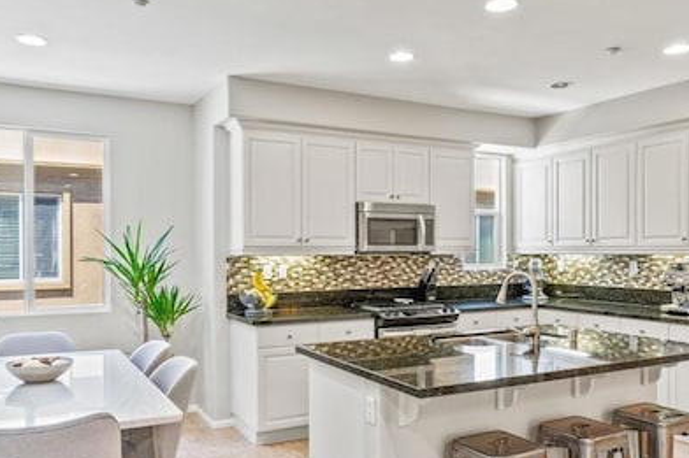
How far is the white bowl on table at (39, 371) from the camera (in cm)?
295.1
